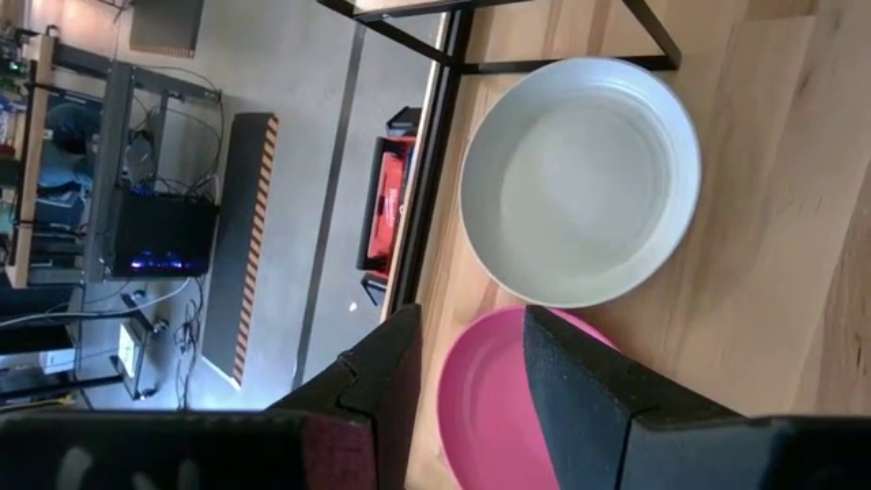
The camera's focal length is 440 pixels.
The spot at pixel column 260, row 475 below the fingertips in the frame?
Yes.

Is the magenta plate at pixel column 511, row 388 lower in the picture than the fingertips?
Yes.

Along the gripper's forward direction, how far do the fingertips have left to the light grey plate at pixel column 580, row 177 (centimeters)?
Roughly 26.4 cm.

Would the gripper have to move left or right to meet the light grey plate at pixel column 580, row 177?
I'm going with right.

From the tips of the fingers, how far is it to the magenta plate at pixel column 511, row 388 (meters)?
That's about 0.307 m.

